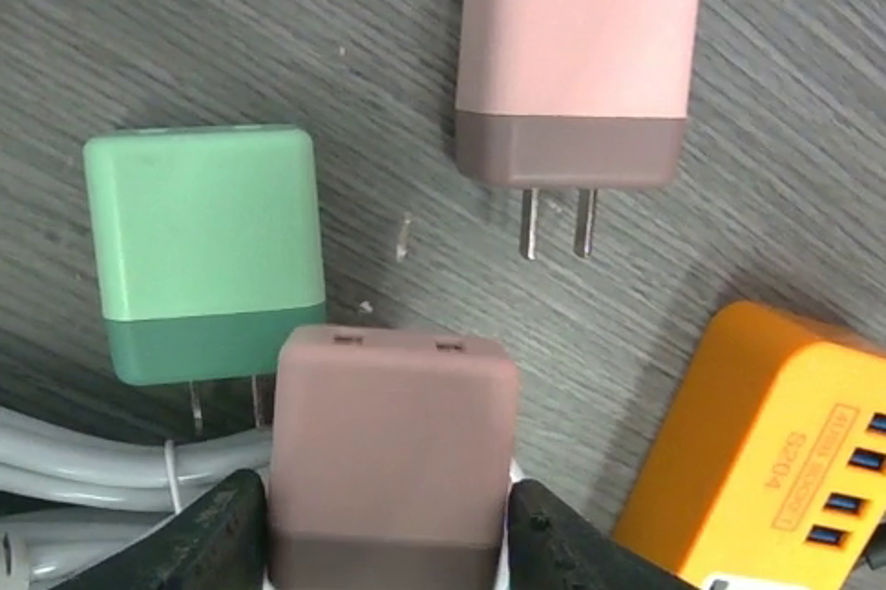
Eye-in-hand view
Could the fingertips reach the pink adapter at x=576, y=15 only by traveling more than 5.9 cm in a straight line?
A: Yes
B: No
A
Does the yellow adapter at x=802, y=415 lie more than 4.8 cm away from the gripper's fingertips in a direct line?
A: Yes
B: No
A
